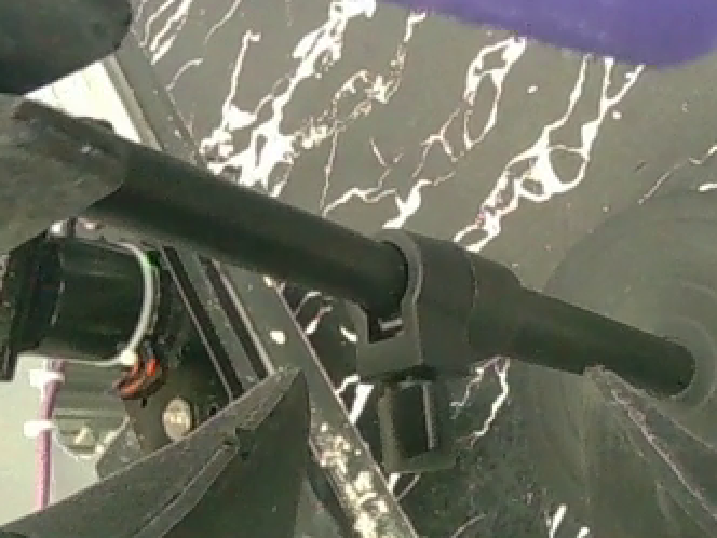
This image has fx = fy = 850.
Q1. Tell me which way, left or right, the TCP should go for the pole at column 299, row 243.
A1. Left.

